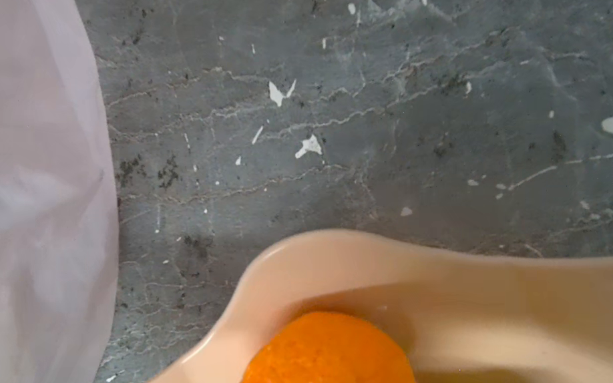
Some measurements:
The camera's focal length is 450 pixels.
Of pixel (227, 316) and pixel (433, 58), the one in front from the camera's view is pixel (227, 316).
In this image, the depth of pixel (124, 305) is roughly 20.4 cm.
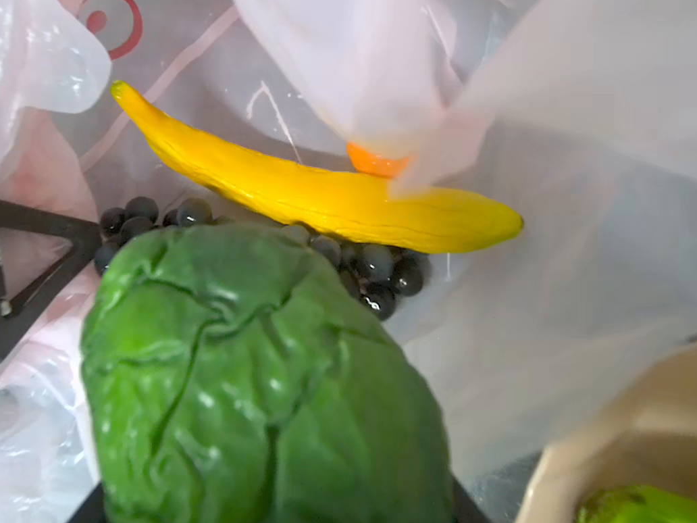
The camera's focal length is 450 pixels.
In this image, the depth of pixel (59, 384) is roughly 19.9 cm.
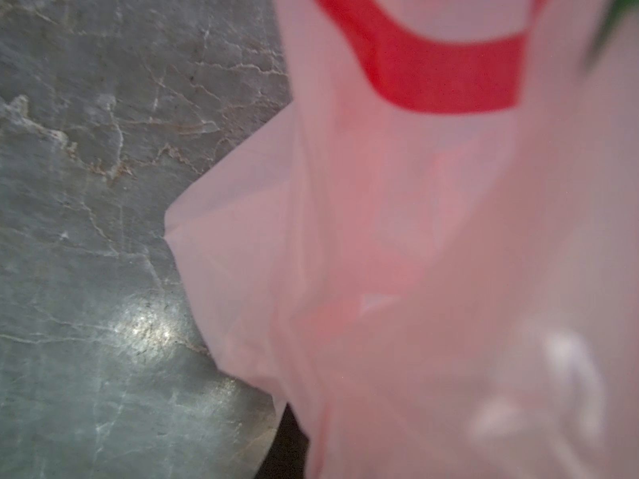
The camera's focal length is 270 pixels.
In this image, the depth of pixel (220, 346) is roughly 11.0 cm.
